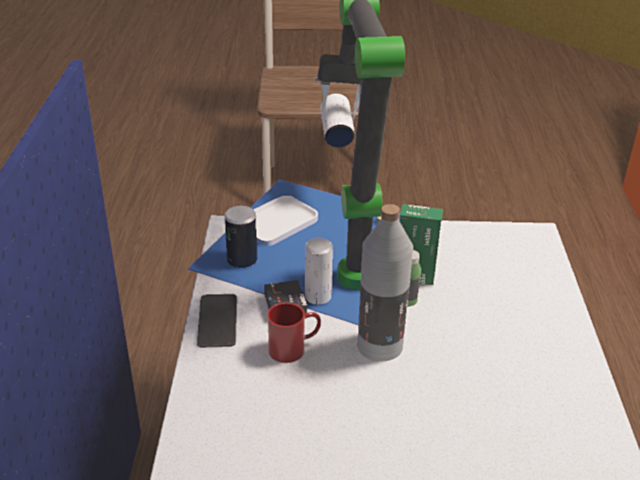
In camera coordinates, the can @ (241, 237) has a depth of 1.72 m.
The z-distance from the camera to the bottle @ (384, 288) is 1.45 m.
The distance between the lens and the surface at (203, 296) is 1.69 m.
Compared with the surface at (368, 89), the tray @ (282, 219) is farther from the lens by 0.52 m.
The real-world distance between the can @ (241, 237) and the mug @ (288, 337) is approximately 0.30 m.
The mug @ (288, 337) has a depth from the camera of 1.51 m.
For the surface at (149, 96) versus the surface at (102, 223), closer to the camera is the surface at (102, 223).
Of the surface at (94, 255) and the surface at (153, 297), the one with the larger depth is the surface at (153, 297).
